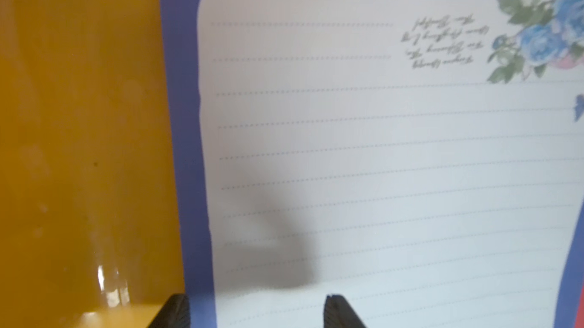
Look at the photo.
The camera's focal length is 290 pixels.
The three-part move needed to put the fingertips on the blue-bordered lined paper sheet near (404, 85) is 4.9cm right, 6.2cm up and 2.9cm forward.
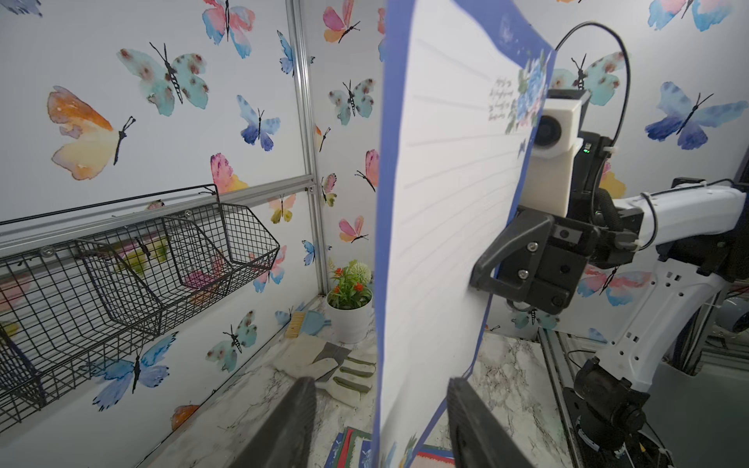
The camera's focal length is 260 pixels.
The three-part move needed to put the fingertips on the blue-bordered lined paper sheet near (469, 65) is 2.6cm right, 9.5cm up and 2.4cm forward.
